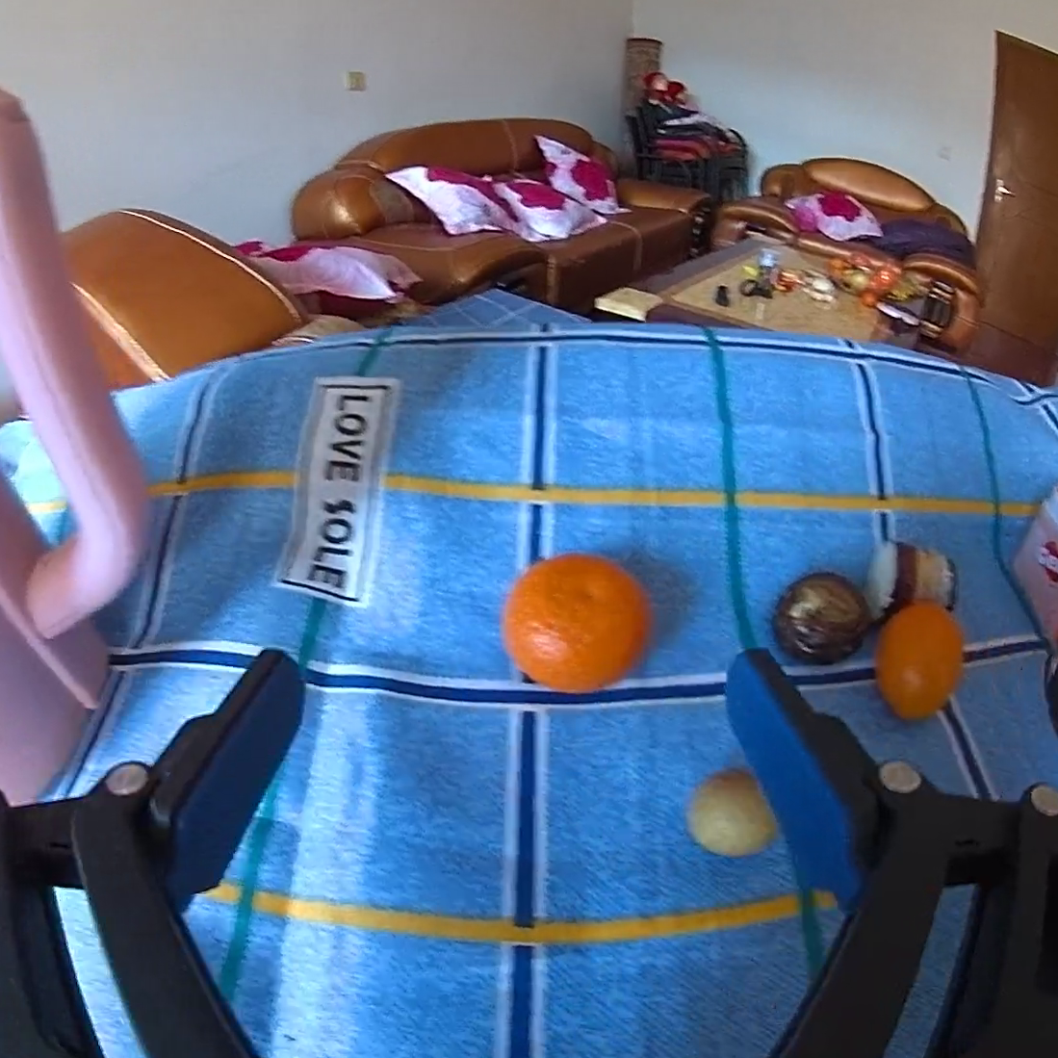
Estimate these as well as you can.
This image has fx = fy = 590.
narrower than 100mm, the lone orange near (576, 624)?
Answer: Yes.
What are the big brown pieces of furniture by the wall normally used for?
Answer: Sitting and relaxing
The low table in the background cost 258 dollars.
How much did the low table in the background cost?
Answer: 258 dollars
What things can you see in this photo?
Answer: A checked blue cloth with several small round items on it, a pink object at the left, gripper jaws, brown sofas with pillows, a cluttered low table, stacked chairs and a door.
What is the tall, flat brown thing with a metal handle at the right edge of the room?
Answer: Door
